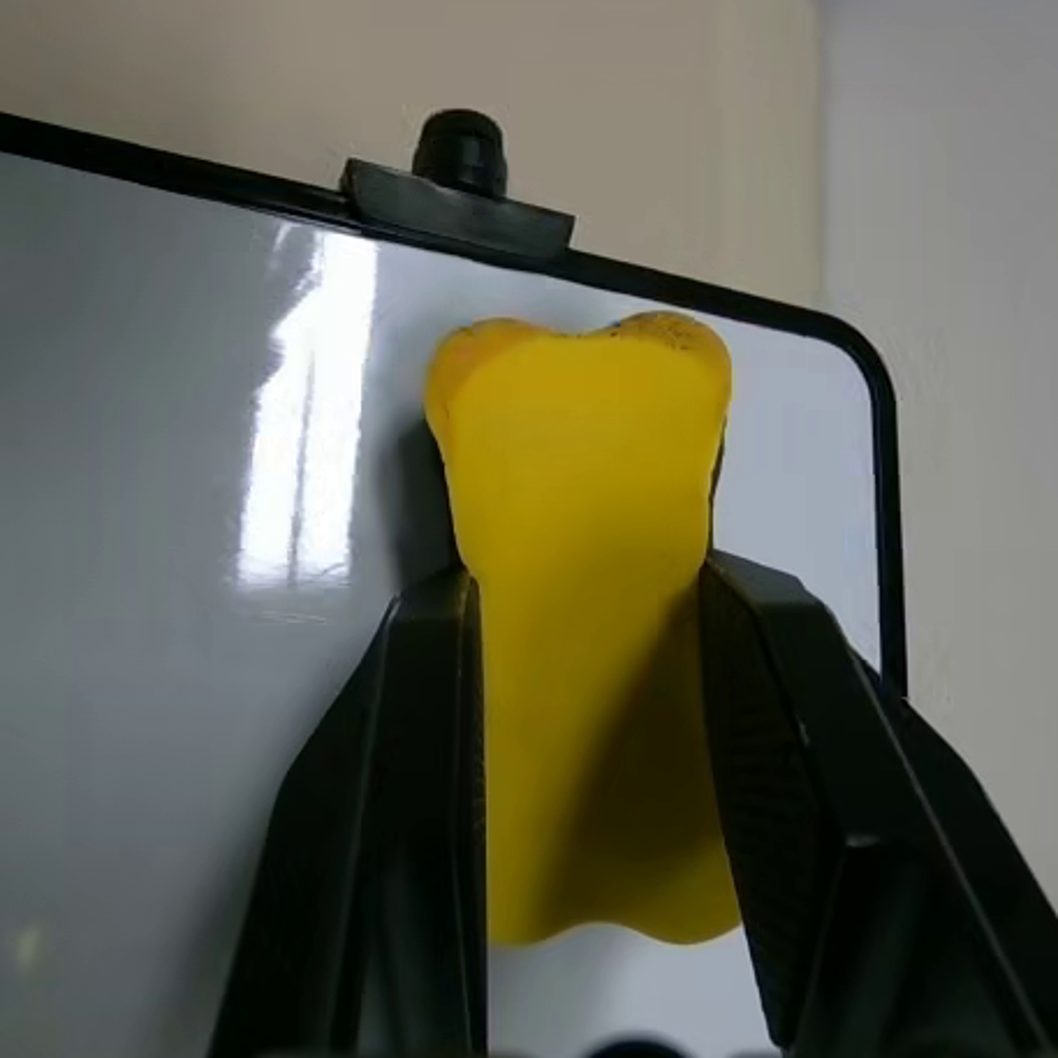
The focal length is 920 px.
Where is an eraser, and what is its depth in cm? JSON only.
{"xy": [584, 654], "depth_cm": 9.6}
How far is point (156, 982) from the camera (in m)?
0.092
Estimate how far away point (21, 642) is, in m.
0.092
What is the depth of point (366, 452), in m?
0.110
